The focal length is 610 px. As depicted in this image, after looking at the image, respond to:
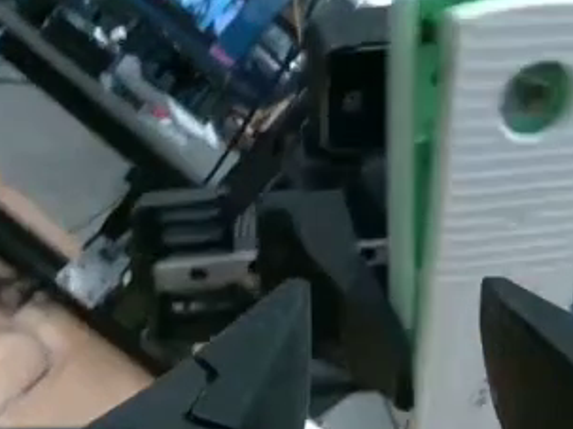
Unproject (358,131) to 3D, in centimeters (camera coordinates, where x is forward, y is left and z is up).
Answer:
(23.3, -2.8, 3.2)

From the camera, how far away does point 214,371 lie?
7.2cm

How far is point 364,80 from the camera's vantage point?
22.0 cm

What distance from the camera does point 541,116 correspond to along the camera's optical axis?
127mm

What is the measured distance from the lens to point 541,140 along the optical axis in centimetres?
12.5

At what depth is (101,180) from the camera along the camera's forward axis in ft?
11.342

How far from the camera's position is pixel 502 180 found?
12.9 centimetres

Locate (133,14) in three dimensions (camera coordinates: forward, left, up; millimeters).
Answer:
(1113, 274, 362)

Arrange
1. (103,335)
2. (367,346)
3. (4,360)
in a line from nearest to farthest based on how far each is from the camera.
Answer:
(367,346) → (4,360) → (103,335)

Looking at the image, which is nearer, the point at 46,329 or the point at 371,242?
the point at 371,242

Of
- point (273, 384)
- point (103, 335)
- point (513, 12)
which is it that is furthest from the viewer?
point (103, 335)

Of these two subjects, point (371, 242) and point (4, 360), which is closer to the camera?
point (371, 242)

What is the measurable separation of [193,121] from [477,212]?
1305mm

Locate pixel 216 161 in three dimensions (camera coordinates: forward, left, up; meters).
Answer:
(1.189, 0.132, 0.102)

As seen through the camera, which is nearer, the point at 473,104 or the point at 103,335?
the point at 473,104

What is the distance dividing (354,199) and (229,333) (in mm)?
148

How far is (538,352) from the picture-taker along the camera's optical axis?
0.261 feet

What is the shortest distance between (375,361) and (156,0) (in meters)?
1.095

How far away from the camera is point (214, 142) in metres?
1.362

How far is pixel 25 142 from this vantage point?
3355 millimetres

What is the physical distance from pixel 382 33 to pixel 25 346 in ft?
1.562

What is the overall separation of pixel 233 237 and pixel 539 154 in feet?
0.422

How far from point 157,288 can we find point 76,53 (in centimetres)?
87.9
